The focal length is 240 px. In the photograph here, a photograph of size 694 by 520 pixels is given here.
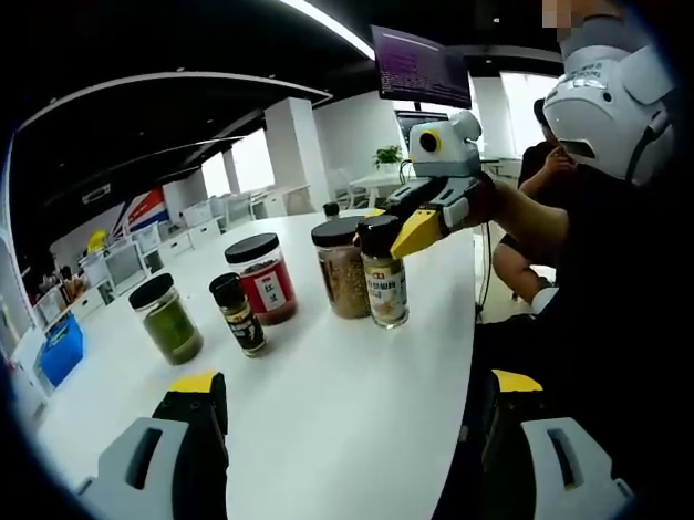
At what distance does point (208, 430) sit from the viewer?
5.4 centimetres

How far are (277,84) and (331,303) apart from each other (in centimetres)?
416.5

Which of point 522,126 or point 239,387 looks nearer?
point 239,387

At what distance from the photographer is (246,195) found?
2691 millimetres

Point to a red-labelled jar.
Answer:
[261,278]

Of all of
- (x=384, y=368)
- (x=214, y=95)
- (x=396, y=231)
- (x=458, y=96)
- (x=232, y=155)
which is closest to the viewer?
(x=396, y=231)

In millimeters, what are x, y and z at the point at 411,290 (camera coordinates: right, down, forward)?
(99, 47, 350)

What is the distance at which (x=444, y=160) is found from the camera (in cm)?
22.4

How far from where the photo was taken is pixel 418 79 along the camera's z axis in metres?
0.748

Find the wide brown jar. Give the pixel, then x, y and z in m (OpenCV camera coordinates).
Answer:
(341, 268), at (-0.007, 0.010, 0.285)

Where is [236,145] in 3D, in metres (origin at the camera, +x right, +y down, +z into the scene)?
(-2.883, -2.963, 5.050)

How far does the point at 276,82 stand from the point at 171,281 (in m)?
3.963

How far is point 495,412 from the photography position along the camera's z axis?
0.061 m

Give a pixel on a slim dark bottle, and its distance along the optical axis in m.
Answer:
(238, 314), 0.246 m

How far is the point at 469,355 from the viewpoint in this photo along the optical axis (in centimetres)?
20.9

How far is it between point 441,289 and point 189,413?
0.344 metres

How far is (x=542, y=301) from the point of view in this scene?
348 millimetres

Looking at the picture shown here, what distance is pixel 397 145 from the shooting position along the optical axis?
4.369 m

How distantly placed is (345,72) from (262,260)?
4.545m

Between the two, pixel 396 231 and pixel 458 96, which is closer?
pixel 396 231

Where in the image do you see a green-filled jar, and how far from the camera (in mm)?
(167, 320), 249 mm
